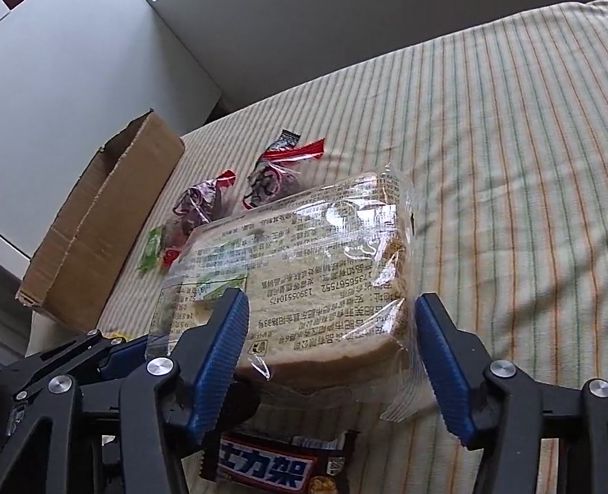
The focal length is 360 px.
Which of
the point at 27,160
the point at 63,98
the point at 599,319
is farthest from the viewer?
the point at 63,98

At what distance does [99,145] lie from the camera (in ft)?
1.853

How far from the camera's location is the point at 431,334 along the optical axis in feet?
0.313

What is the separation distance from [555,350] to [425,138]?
146 millimetres

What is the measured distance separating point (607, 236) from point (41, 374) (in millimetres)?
271

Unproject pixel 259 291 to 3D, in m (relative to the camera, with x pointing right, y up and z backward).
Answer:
(-0.016, -0.016, -0.127)

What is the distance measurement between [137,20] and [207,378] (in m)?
0.835

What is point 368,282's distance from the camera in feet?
0.355

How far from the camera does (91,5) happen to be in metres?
0.514

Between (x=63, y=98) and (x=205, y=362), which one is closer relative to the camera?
(x=205, y=362)

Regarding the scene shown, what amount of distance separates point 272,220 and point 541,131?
0.151m

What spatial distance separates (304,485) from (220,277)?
0.090 m

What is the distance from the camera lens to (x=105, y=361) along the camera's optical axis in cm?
15.0

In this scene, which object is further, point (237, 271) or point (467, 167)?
point (467, 167)

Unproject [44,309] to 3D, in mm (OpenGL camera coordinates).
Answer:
(-233, -63, -255)

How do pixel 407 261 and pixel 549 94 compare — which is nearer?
pixel 407 261

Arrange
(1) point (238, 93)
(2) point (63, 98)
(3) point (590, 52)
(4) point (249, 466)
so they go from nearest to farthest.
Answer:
(4) point (249, 466) → (3) point (590, 52) → (2) point (63, 98) → (1) point (238, 93)

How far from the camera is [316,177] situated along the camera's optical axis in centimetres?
24.0

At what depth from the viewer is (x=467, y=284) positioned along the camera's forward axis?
5.57 inches

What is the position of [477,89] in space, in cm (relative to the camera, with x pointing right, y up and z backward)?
(11.4, 10.1, -19.7)

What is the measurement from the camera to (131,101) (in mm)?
625

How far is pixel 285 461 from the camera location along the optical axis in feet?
0.399

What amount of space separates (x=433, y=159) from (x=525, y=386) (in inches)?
5.94
